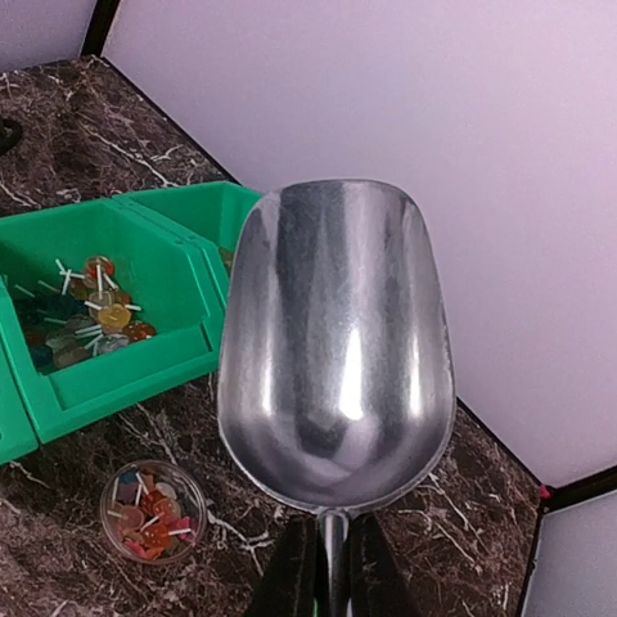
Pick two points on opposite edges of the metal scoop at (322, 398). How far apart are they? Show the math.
Physical size ~ 5.8 cm
Endpoints: (217, 398), (455, 398)
Size in pixels = 455 - 217 = 238 px
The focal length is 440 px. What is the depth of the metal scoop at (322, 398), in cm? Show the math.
Distance = focal length * physical size / size in pixels = 440 * 5.8 / 238 = 10.7 cm
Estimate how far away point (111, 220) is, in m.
0.303
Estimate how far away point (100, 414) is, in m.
0.188
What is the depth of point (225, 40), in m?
0.554
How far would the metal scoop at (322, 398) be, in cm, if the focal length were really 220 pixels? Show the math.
Distance = focal length * physical size / size in pixels = 220 * 5.8 / 238 = 5.4 cm
